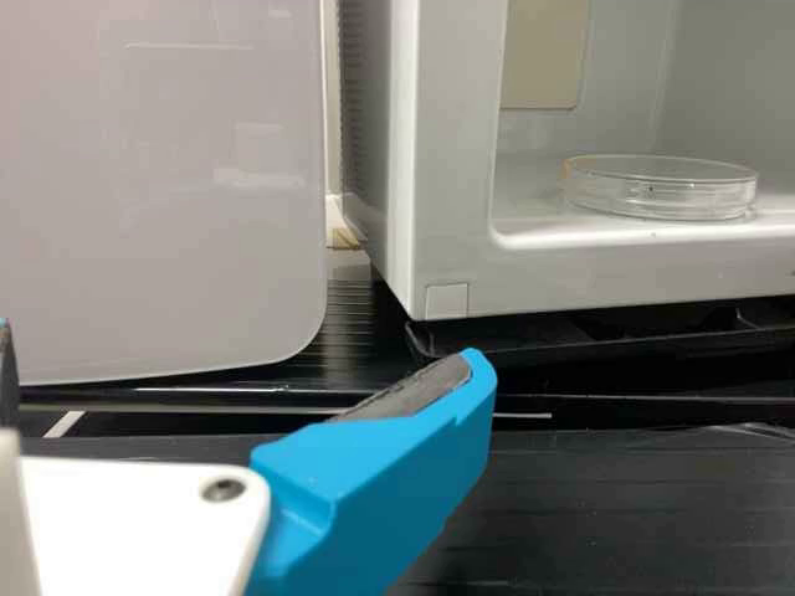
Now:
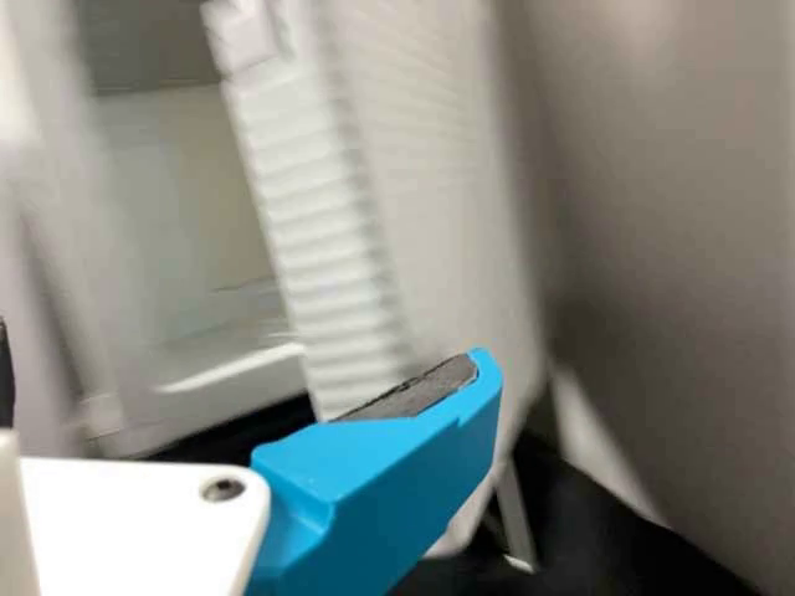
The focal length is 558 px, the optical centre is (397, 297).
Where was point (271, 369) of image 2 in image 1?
[639, 261]
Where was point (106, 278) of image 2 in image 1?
[476, 39]
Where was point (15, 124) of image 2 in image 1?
out of view
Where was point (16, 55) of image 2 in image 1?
out of view
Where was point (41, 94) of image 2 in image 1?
out of view
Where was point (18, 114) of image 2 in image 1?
out of view
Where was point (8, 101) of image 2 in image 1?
out of view
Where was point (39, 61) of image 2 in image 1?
out of view
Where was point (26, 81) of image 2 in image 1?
out of view
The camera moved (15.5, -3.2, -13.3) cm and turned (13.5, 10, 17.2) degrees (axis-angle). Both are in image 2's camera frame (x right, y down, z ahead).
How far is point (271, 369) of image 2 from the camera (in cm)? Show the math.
Match in image 1: (639, 261)
Lens distortion: small
Corrected for the turn = (639, 261) rotated by (-13.5, -10, -17.2) degrees = (530, 338)
Disparity in x = 530 - 271 = 259 px
Pixels from centre = 530 - 397 = 133 px
Depth = (focal length × move right - pixels from centre × move ahead) / disparity = (558 × 15.5 - 133 × (-13.3)) / 259 = (8649 - (-1768.9)) / 259 = 10417.9 / 259 = 40.2 cm
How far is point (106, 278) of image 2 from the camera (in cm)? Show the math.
Match in image 1: (476, 39)
Lens distortion: small
Corrected for the turn = (476, 39) rotated by (-13.5, -10, -17.2) degrees = (322, 187)
Disparity in x = 322 - 106 = 216 px
Pixels from centre = 322 - 397 = -75 px
Depth = (focal length × move right - pixels from centre × move ahead) / disparity = (558 × 15.5 - (-75) × (-13.3)) / 216 = (8649 - 997.5) / 216 = 7651.5 / 216 = 35.4 cm
